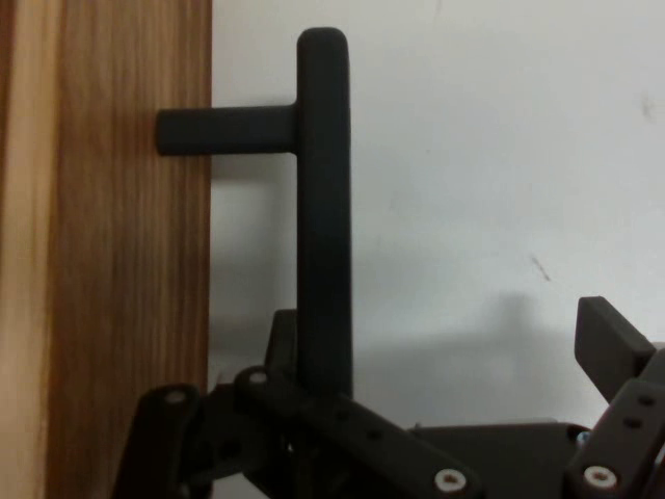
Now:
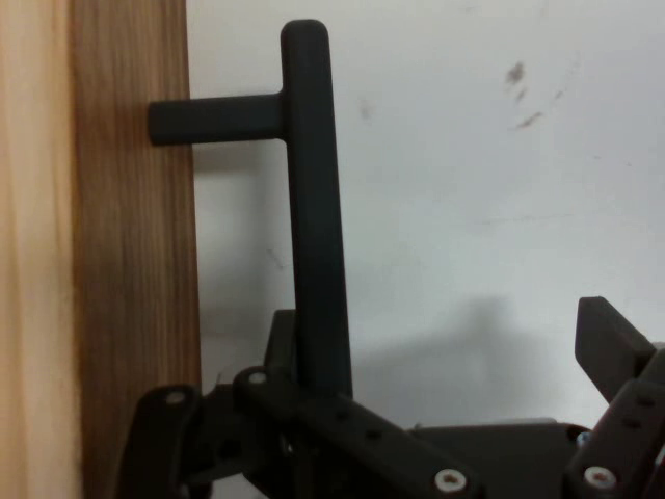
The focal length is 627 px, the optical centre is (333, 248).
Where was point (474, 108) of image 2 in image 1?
out of view
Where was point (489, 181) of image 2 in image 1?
out of view
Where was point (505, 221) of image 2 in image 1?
out of view
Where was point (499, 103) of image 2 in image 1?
out of view
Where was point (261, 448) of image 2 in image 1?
moved
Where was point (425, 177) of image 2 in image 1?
out of view
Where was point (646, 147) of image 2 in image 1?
out of view
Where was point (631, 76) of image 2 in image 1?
out of view
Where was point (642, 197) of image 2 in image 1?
out of view
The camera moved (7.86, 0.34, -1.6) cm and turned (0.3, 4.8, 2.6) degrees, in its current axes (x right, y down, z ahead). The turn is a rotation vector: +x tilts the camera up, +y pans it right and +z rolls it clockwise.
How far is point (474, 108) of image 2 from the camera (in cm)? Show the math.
Match in image 1: out of view, so can't triangulate
Depth by eye ≈ 24.4 cm
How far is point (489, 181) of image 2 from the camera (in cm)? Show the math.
Match in image 1: out of view, so can't triangulate
Depth by eye ≈ 24.0 cm
